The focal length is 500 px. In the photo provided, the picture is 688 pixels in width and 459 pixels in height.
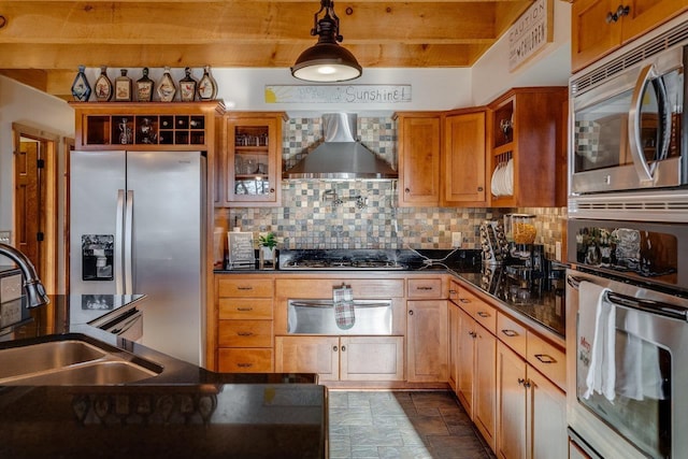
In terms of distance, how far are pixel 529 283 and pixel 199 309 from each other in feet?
7.66

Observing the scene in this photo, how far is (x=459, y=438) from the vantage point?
3.05 meters

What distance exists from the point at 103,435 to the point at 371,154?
3.56 meters

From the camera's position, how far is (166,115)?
3957mm

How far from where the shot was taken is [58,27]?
129 inches

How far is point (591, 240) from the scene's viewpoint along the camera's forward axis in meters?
1.60

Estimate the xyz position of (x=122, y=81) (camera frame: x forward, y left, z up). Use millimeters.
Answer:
(4020, 1780, 1190)

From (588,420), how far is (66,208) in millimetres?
5640

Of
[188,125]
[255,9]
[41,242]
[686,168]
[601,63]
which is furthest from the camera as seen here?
[41,242]

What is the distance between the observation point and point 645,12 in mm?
1369

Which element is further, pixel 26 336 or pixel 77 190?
pixel 77 190

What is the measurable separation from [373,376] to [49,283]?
366 centimetres

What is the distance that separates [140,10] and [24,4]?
0.75 m

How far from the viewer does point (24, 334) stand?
1.74 metres

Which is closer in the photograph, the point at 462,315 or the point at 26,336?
the point at 26,336

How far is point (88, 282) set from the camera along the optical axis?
377cm

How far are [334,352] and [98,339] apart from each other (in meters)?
2.37

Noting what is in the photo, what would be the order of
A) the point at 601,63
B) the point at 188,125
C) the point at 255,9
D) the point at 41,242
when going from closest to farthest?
the point at 601,63
the point at 255,9
the point at 188,125
the point at 41,242

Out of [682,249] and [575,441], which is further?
[575,441]

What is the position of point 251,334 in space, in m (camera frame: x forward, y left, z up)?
(3.86, 0.72, -0.81)

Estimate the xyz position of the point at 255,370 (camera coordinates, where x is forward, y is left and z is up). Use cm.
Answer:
(384, 68, -108)

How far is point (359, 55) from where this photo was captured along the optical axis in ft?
13.6

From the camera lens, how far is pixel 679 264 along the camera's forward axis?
120 centimetres
